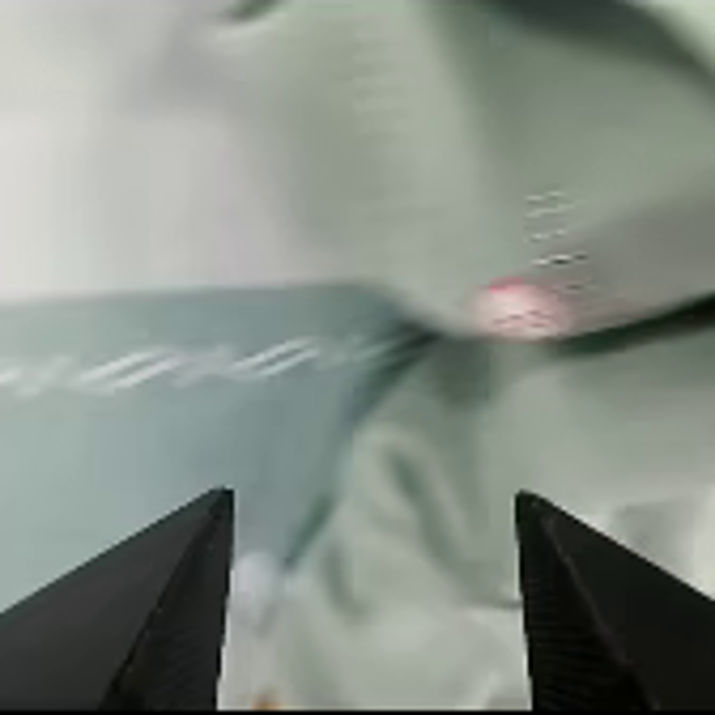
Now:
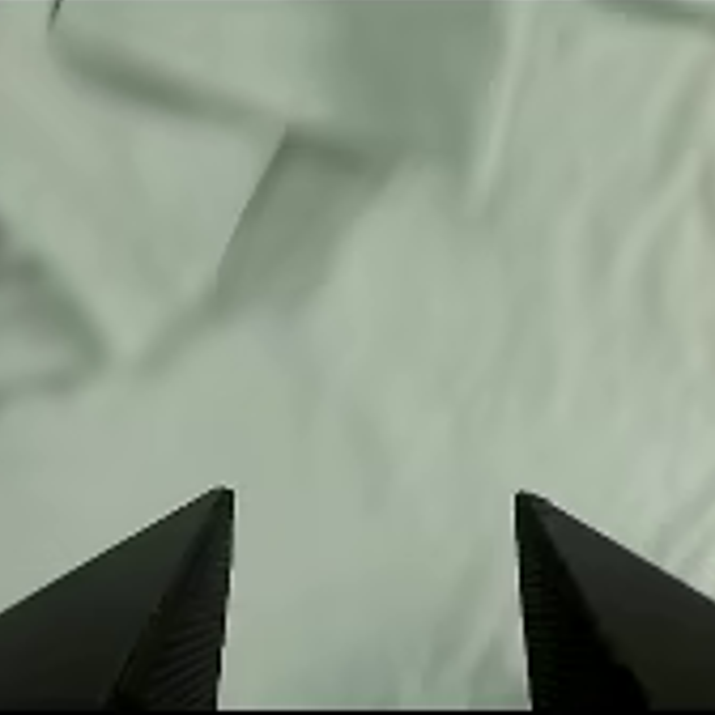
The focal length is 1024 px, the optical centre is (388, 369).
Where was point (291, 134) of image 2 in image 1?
out of view
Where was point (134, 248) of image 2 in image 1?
out of view
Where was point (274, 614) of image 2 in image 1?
[325, 394]
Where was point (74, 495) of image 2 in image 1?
[88, 120]
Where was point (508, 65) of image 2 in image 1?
out of view
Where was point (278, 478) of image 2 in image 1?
[368, 190]
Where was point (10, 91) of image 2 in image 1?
out of view
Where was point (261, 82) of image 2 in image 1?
out of view
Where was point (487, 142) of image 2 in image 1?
out of view
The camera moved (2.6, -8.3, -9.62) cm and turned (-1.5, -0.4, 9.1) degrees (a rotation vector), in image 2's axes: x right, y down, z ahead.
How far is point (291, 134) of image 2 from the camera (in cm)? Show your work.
Same point in image 1: out of view, so can't triangulate
Depth by eye ≈ 29.8 cm
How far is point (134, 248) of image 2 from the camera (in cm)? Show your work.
Same point in image 1: out of view, so can't triangulate
Depth by eye ≈ 28.7 cm
